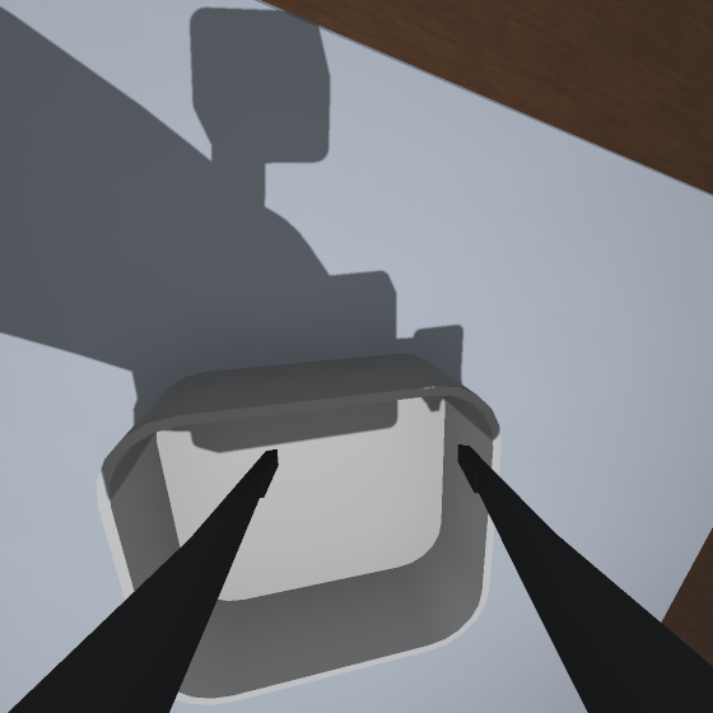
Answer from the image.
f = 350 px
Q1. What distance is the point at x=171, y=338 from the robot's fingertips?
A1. 10.6 cm.

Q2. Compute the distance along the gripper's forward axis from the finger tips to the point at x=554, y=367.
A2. 6.2 cm.

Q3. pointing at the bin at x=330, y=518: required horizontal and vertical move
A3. 2.1 cm to the left, 5.9 cm down.

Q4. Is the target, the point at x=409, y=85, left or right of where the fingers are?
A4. Right.

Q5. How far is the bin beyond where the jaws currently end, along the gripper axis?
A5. 3.3 cm.

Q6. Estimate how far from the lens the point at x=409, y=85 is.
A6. 15.5 cm.

